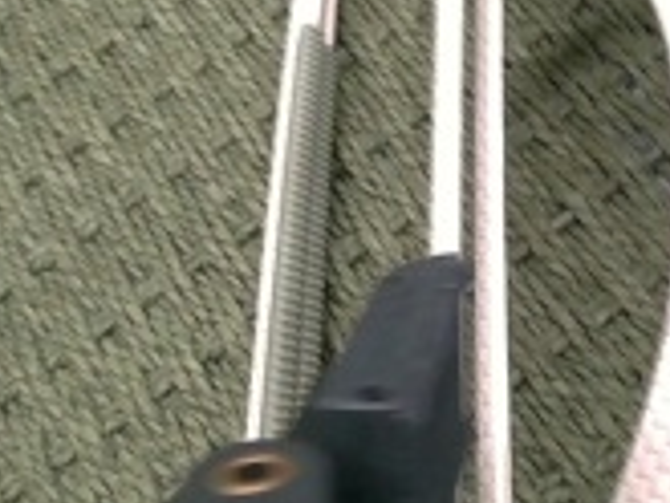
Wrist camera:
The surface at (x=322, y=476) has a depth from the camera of 0.072 m.
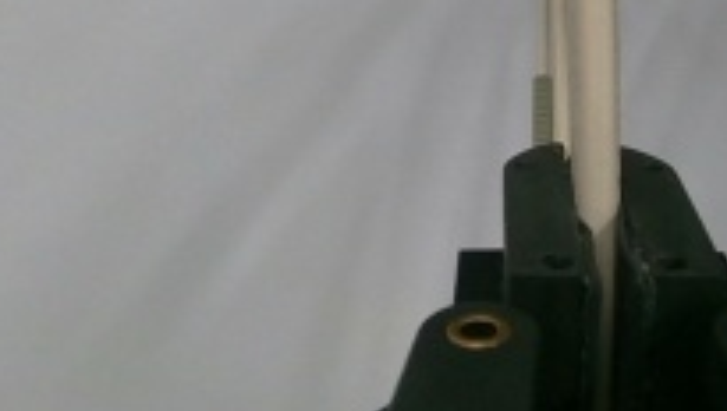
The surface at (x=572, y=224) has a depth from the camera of 0.087 m.
